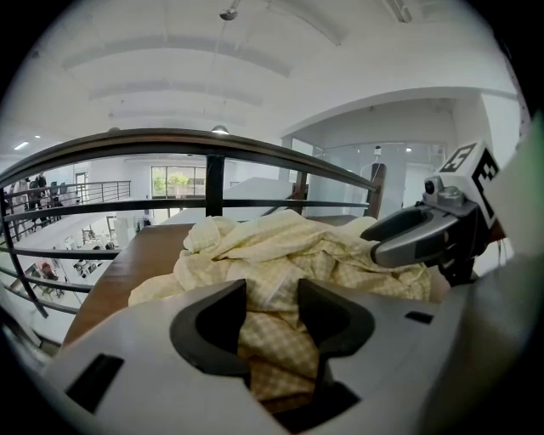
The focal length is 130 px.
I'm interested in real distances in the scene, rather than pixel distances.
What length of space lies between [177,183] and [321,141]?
7648 millimetres

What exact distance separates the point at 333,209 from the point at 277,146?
4.049 metres

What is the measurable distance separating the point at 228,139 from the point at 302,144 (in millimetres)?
4329

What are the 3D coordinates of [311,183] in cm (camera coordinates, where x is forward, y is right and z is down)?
(436.6, 143.0, -122.3)

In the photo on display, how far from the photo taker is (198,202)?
41.6 centimetres

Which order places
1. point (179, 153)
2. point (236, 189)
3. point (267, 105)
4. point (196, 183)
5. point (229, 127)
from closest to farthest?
point (179, 153) < point (236, 189) < point (267, 105) < point (229, 127) < point (196, 183)

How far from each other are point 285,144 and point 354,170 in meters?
2.181

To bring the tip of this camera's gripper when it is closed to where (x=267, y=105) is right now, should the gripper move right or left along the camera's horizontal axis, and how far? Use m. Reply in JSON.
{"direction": "left", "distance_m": 0.130}

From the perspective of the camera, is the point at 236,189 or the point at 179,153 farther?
the point at 236,189

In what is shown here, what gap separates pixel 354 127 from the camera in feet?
9.188

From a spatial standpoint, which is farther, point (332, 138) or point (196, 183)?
point (196, 183)

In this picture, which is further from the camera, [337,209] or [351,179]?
[337,209]

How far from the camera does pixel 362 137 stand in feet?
9.010

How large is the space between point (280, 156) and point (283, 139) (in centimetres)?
333.7

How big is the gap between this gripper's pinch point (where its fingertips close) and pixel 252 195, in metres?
2.051

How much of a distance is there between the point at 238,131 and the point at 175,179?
178.38 inches

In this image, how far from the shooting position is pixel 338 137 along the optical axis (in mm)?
3360

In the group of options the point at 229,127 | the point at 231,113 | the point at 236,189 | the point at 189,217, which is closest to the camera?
the point at 189,217

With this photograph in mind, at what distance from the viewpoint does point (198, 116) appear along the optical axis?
3795 millimetres

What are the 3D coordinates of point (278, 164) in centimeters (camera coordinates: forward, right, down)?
(52.5, 3.0, -22.8)

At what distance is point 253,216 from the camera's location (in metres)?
2.148

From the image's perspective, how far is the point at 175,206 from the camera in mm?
380

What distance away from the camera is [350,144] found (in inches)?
126.92

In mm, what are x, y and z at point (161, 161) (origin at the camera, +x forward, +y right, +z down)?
(5343, -5870, -2994)

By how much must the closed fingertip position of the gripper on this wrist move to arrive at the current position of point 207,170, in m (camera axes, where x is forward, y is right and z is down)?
(0.285, -0.223, -0.213)

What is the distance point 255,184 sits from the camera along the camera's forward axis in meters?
2.142
